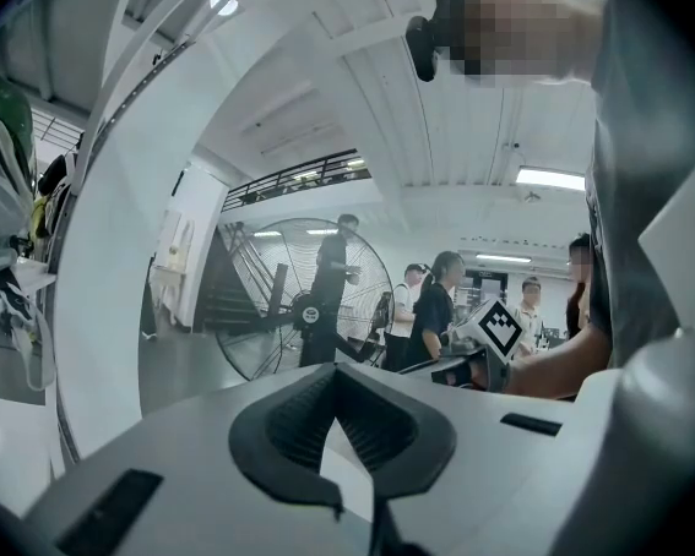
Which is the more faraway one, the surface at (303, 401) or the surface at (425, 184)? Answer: the surface at (425, 184)
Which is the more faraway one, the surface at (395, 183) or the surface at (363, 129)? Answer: the surface at (395, 183)
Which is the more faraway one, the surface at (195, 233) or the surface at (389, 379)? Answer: the surface at (195, 233)
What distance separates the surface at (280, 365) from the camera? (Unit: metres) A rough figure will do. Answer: 0.7 m
